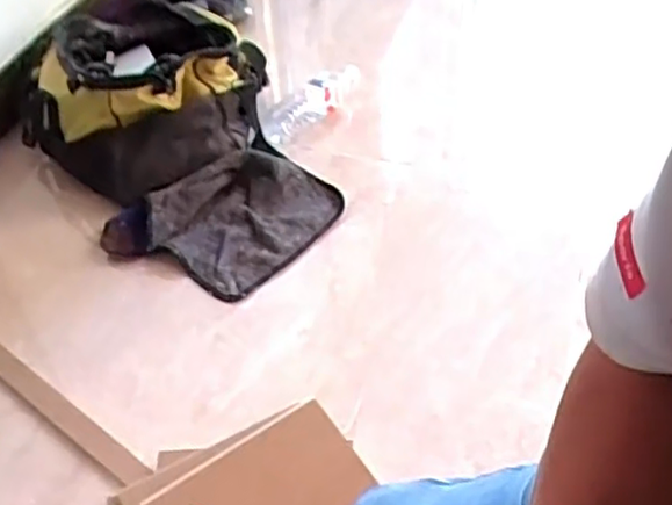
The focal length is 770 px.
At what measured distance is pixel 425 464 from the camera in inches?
36.34

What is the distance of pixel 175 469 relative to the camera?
88.0 centimetres

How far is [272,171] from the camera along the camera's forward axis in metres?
1.176

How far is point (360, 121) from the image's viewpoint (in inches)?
51.48

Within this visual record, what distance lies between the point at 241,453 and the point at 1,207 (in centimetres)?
68.6

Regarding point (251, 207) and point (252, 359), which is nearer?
point (252, 359)

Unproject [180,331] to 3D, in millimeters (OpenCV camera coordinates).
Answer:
(-208, 106, 1042)

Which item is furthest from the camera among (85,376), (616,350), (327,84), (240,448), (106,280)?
(327,84)

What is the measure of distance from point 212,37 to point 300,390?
0.673 metres

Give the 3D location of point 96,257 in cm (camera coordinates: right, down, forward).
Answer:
(-36.1, 0.7, 117.2)

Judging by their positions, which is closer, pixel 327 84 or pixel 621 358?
pixel 621 358

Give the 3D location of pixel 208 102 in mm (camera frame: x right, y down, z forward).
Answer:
(-194, -228, 1175)

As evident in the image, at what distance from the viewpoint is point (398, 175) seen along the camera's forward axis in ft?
4.147

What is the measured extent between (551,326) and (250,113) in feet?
1.866

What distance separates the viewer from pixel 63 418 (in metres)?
0.957

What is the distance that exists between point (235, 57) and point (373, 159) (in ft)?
0.891

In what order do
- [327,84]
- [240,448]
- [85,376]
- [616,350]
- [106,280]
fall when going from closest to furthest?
[616,350], [240,448], [85,376], [106,280], [327,84]

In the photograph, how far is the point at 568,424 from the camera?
1.334ft

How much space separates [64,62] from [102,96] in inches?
4.90

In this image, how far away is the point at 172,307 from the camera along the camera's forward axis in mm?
1070

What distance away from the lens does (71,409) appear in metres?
0.968

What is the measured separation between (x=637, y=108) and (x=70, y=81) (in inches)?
30.01

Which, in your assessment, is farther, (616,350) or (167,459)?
(167,459)
